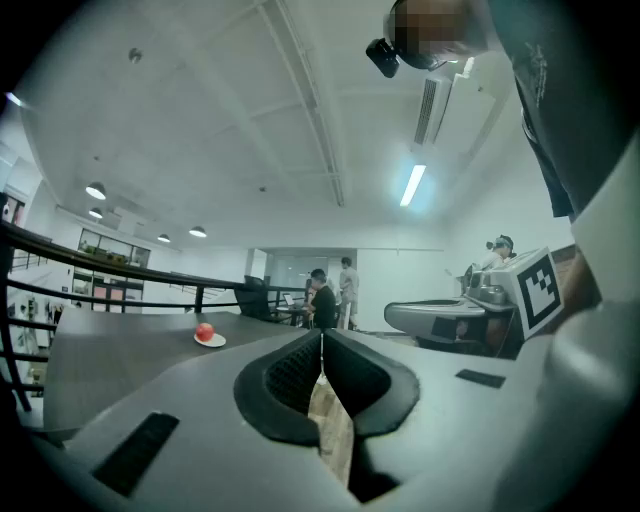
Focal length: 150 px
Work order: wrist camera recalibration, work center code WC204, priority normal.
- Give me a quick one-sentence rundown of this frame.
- A fisheye gripper view of a bright indoor space, with a round red item on a small white dish on a table, a black railing, and several people around.
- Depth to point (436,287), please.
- approximately 3.28 m
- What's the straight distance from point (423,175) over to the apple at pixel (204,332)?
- approximately 4.03 m
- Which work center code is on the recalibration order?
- WC204
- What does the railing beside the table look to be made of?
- It looks like black-painted metal.
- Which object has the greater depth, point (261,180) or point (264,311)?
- point (261,180)
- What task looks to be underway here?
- Probably handheld-gripper manipulation data collection
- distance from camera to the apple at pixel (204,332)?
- approximately 0.52 m
